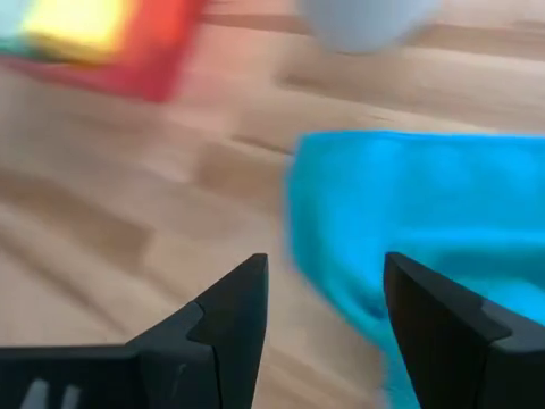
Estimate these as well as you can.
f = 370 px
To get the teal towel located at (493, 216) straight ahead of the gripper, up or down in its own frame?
Down.
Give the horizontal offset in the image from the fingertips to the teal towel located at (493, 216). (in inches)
3.8 inches to the right.
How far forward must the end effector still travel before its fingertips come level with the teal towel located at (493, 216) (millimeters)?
91 millimeters.
